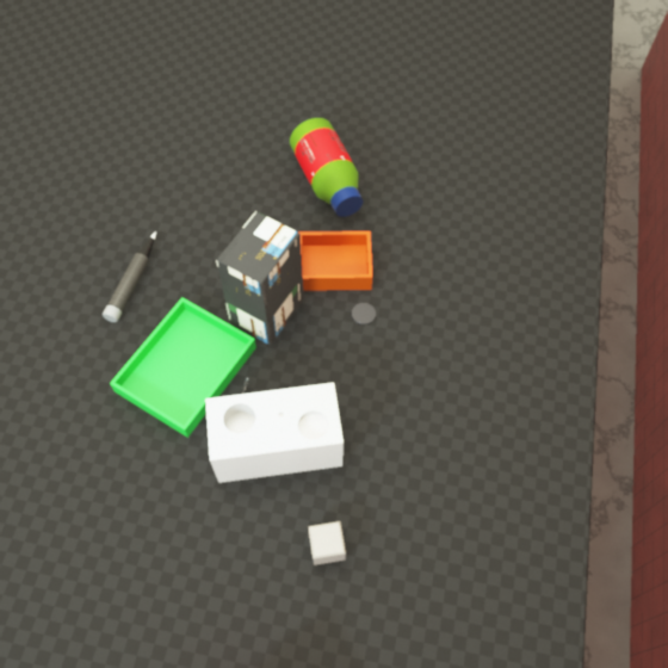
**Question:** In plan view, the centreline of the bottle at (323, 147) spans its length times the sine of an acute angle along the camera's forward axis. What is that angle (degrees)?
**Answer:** 67

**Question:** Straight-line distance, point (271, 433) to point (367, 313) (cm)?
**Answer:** 18

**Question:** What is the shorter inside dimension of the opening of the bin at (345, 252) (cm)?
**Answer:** 5

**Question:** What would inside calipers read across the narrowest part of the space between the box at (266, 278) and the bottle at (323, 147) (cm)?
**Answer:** 9

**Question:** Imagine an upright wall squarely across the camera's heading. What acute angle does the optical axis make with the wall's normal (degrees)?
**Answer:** 61

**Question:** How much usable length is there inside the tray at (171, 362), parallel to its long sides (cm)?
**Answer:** 10

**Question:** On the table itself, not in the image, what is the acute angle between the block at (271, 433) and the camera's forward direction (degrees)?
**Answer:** 81

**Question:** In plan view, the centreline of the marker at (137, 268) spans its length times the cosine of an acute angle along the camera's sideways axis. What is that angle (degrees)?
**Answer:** 72

